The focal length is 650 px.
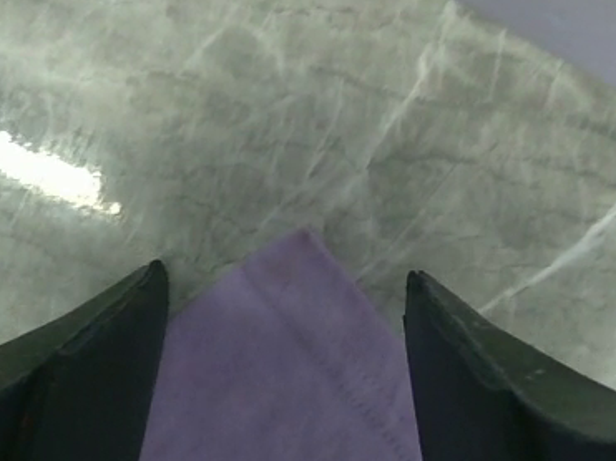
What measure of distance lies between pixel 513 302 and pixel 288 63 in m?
0.087

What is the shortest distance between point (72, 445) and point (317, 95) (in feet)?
0.323

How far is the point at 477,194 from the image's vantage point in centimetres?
17.0

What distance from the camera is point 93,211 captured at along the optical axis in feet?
0.493

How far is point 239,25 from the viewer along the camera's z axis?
15.4 cm

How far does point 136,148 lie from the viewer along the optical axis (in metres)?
0.151

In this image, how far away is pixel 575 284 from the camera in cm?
17.8

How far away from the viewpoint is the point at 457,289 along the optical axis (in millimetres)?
171

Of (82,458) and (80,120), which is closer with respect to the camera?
(82,458)

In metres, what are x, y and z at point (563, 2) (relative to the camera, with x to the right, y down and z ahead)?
(0.068, -0.061, 0.170)

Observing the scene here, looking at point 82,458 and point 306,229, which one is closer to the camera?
point 82,458

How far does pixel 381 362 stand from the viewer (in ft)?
0.550

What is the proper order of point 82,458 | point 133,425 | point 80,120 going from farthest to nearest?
point 80,120, point 133,425, point 82,458

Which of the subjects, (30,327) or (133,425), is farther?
(30,327)

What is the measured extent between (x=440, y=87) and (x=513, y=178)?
3.1 cm

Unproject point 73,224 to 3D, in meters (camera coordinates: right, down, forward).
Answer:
(-0.054, -0.001, 0.150)

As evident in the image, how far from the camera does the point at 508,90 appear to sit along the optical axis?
0.170m

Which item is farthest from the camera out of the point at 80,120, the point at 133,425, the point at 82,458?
the point at 80,120

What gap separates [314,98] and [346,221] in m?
0.031

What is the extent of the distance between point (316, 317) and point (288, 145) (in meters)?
0.043

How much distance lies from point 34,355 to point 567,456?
0.072 metres

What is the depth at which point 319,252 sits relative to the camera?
0.162 meters

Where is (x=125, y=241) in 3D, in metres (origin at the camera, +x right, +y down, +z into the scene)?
(-0.043, 0.002, 0.152)
